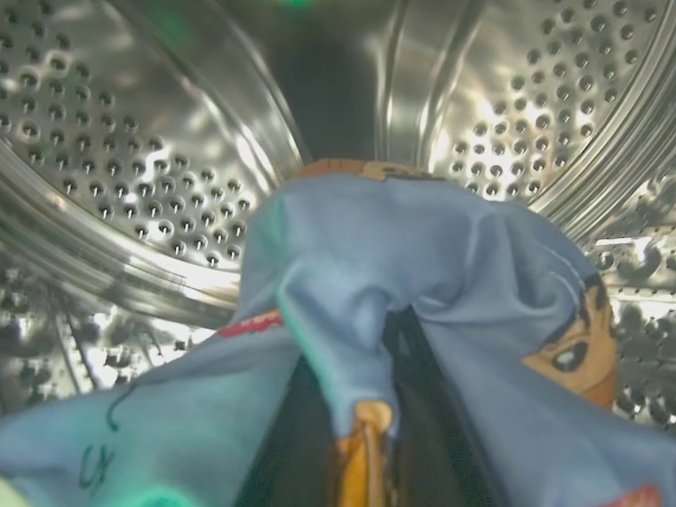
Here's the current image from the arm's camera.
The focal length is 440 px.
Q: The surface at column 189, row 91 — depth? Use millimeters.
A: The surface at column 189, row 91 sits about 284 millimeters away.
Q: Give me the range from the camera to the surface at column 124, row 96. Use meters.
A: The camera is 0.288 meters from the surface at column 124, row 96.
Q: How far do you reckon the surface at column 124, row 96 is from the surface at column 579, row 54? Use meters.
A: Around 0.300 meters, point to point.
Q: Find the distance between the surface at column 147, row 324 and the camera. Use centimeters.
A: It's about 32.3 centimeters away.
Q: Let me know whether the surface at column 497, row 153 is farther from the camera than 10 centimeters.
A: yes
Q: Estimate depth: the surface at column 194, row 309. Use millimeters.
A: Roughly 343 millimeters.
